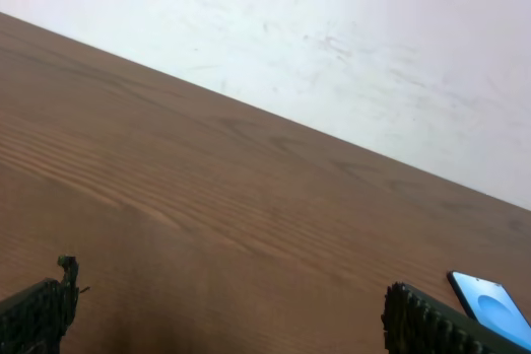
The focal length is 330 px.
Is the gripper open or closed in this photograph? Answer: The gripper is open.
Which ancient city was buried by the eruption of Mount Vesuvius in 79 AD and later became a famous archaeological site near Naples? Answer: The city was Pompeii.
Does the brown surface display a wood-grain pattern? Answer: Yes, it does.
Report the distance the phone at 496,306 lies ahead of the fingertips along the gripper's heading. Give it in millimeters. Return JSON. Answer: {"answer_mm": 196}
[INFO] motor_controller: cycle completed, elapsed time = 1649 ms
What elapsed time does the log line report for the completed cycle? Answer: The reported elapsed time is 1649 ms.
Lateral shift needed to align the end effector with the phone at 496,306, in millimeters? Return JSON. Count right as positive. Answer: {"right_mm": 299}
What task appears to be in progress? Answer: Possibly approaching a flat blue object
